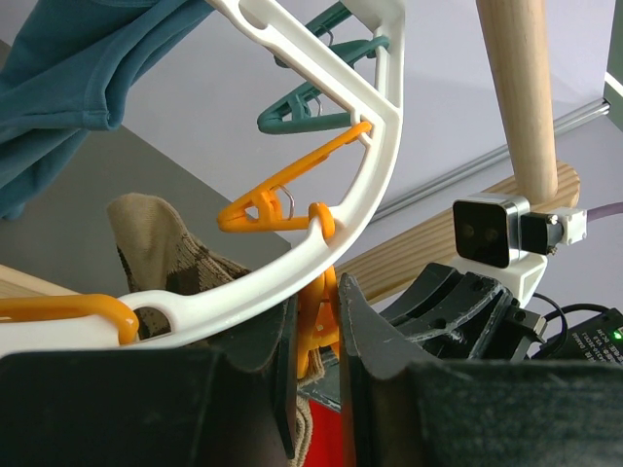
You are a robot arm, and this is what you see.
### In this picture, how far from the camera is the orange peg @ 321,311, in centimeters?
13.5

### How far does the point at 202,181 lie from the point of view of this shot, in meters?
0.917

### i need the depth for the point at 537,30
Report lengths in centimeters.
21.2

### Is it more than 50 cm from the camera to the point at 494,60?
no

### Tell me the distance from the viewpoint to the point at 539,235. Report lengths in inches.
8.6

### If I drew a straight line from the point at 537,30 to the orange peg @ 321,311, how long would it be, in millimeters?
203

